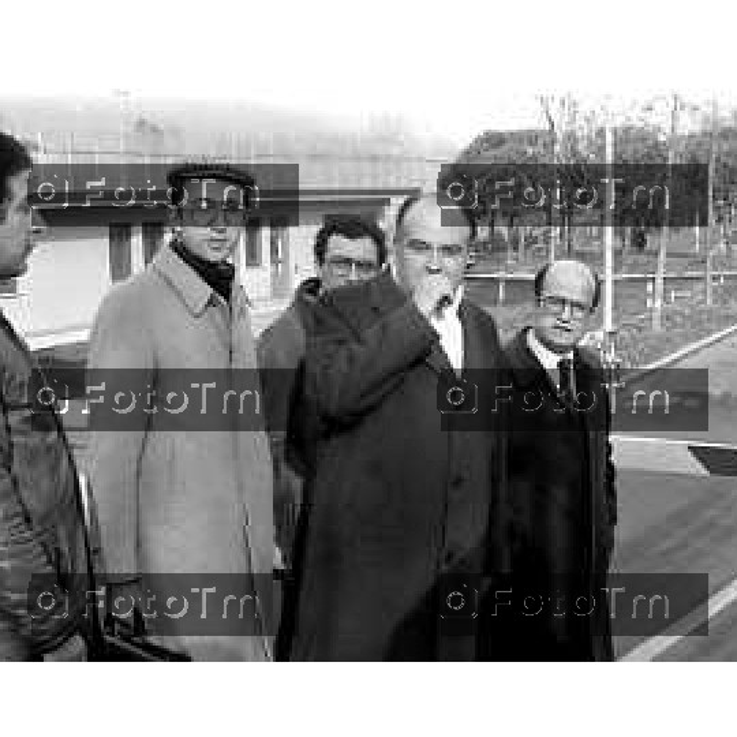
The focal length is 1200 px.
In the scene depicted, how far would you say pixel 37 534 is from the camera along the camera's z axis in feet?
6.12

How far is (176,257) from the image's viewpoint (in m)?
1.99

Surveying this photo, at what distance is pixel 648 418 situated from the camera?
2.18 m

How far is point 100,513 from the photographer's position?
6.55ft

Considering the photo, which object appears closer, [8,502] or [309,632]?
[8,502]

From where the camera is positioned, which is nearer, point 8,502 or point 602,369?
point 8,502

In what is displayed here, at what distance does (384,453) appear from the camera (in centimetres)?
199

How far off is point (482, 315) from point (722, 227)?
47 cm

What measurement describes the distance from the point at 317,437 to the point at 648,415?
2.04 ft

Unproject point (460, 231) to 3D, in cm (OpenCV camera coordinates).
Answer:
(15, -22, 191)

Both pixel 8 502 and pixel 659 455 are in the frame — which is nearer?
pixel 8 502

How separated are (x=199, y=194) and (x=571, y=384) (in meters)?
0.72

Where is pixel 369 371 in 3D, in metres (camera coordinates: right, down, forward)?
(0.00, 0.01, 1.86)

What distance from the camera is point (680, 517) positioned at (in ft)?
7.52

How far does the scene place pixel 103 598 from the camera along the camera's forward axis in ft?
6.70

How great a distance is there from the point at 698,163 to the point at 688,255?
167 mm

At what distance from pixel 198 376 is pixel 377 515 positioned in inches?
15.0

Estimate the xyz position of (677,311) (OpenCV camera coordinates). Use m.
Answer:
(0.54, -0.10, 2.10)

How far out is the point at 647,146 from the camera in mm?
2077

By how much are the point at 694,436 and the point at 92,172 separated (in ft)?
3.78

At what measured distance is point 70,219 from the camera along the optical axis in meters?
1.94
